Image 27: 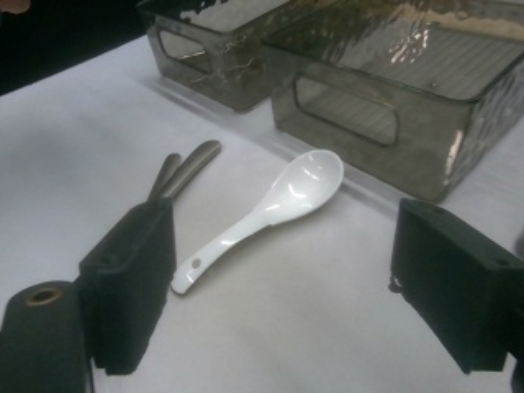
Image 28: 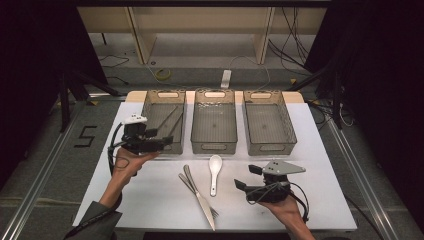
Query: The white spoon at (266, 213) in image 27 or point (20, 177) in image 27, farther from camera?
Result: point (20, 177) in image 27
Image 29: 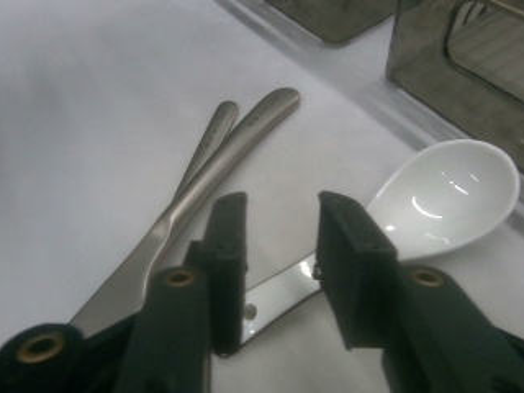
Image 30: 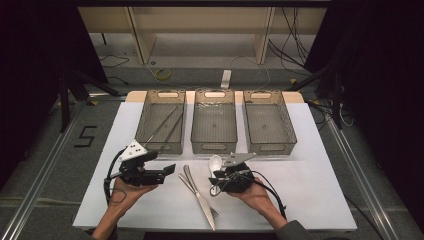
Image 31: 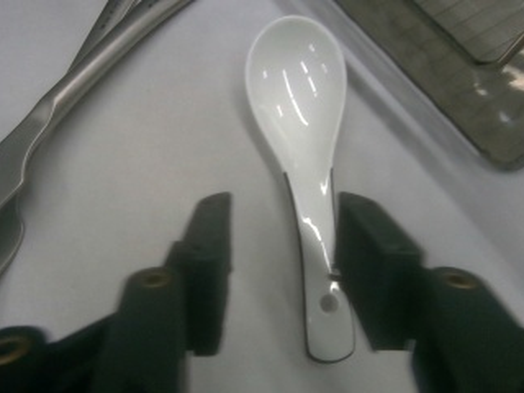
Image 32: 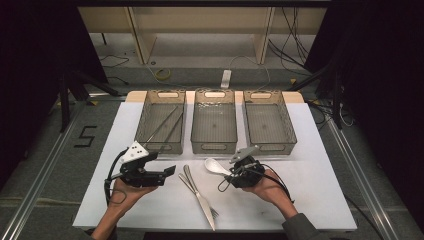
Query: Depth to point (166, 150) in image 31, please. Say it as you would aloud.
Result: fifteen centimetres
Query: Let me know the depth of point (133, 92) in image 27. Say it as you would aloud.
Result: thirty-nine centimetres
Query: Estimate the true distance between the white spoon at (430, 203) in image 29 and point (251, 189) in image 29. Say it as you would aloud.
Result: eight centimetres
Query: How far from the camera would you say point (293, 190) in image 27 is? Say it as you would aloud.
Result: twenty-four centimetres
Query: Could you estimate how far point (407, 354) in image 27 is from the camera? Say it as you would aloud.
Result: seventeen centimetres
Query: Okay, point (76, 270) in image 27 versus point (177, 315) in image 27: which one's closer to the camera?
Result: point (177, 315) in image 27
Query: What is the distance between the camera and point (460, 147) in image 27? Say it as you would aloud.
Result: twenty centimetres
